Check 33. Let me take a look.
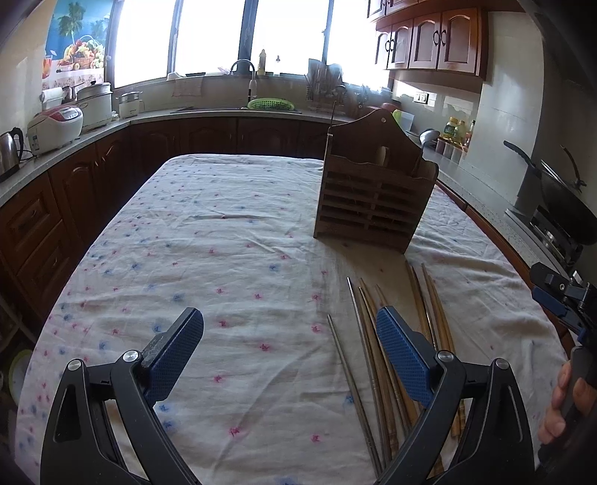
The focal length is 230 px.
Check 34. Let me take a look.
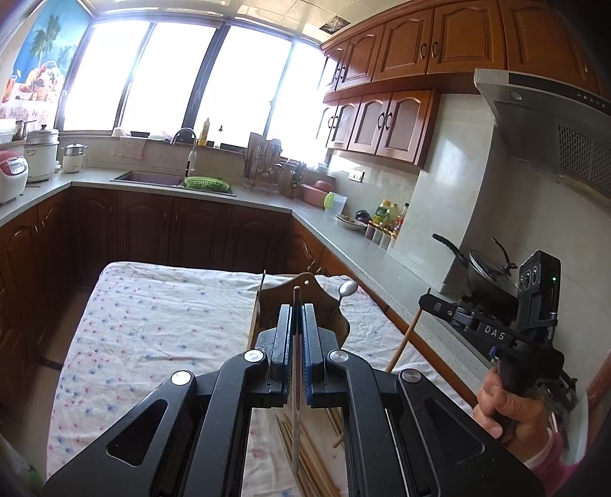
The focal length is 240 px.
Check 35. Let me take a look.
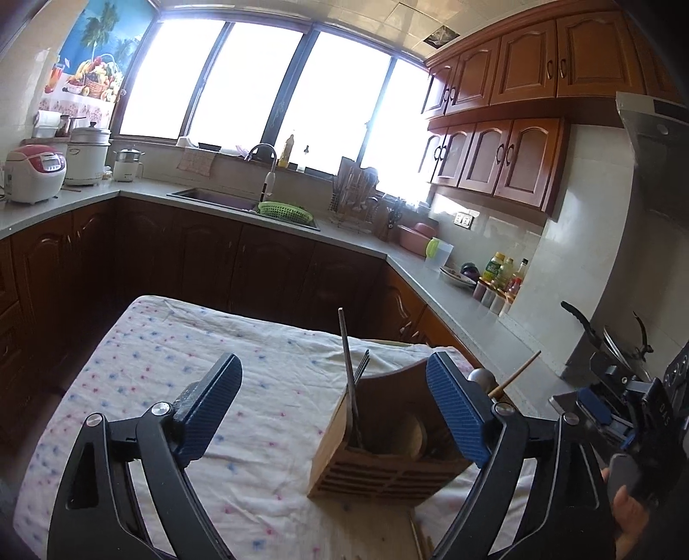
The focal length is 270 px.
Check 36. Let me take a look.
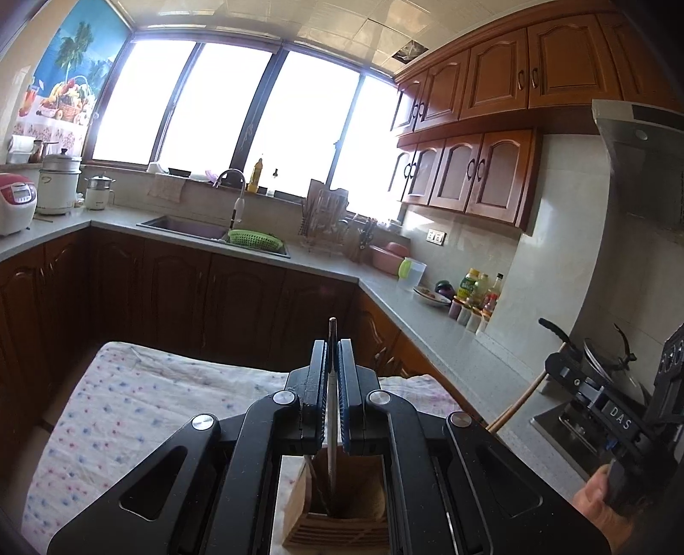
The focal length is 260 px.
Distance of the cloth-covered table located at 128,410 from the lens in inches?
Around 11 inches.

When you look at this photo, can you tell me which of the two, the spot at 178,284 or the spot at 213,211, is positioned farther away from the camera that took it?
The spot at 213,211.

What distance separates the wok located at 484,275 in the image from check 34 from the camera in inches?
Estimated at 21 inches.

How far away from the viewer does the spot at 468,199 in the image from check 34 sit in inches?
It's about 28 inches away.

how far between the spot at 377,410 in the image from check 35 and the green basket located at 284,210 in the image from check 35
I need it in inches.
Straight line: 46 inches.

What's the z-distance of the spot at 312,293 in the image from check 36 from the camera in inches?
The camera is 50 inches from the spot at 312,293 in the image from check 36.

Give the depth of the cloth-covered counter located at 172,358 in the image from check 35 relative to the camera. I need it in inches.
14 inches from the camera.

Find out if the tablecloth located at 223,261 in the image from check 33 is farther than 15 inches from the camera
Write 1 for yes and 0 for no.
0

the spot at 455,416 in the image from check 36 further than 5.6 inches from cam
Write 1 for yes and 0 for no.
0

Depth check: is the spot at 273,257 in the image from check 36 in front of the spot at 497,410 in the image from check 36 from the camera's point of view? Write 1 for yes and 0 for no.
0

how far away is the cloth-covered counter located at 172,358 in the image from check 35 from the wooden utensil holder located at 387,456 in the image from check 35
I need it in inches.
It's about 13 inches.

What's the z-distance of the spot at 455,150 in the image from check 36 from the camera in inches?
It's about 44 inches away.

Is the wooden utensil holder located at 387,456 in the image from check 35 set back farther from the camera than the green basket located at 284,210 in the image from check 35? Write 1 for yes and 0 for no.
0

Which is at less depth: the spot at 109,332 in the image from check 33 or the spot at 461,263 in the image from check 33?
The spot at 109,332 in the image from check 33 is closest.

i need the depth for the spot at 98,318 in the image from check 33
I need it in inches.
I'd estimate 7 inches.

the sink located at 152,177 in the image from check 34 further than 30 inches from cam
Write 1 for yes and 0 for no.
1

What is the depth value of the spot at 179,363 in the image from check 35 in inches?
The spot at 179,363 in the image from check 35 sits about 13 inches away.

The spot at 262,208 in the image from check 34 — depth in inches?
Around 54 inches.

